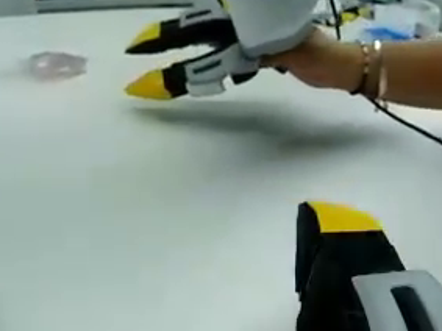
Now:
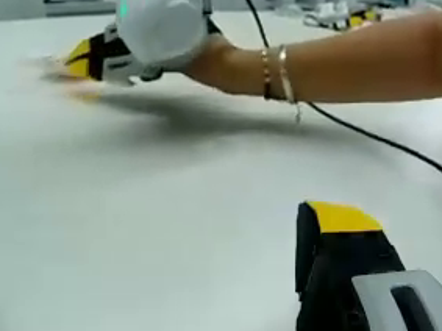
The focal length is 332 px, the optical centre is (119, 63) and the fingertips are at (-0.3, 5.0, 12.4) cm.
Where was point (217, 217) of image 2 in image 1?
[218, 223]
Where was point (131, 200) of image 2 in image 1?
[128, 205]
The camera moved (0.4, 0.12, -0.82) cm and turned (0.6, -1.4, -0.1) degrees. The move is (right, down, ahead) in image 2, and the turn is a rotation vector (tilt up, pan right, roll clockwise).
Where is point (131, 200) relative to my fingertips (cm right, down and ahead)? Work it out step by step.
Same point in image 1: (128, 205)
Lens distortion: too large to triangulate
Depth ≈ 20.3 cm
Right of the camera ≈ 0.8 cm
Down from the camera ≈ 9.0 cm
Offset = (right, down, depth) - fingertips = (0.8, 9.0, 20.3) - (-0.3, 5.0, 12.4) = (1.1, 4.0, 7.9) cm
Between the fingers? no
